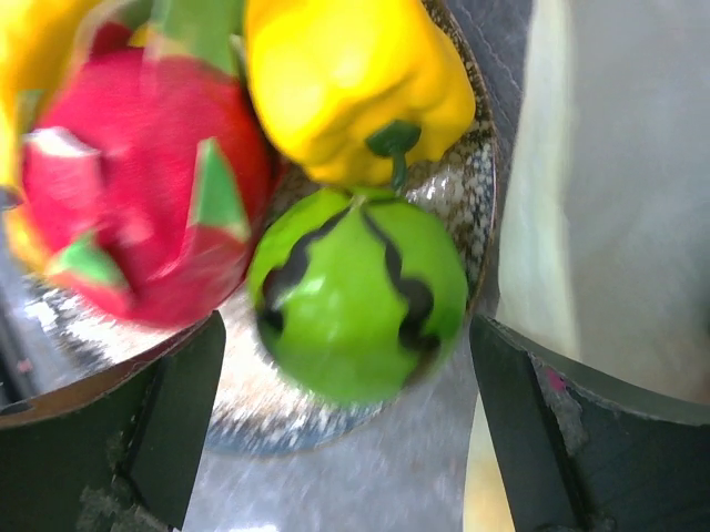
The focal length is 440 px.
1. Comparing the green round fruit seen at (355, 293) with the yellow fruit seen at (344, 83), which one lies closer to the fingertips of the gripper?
the green round fruit
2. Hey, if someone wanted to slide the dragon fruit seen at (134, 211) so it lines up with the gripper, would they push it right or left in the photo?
right
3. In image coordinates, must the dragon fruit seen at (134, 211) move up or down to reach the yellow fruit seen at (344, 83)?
up
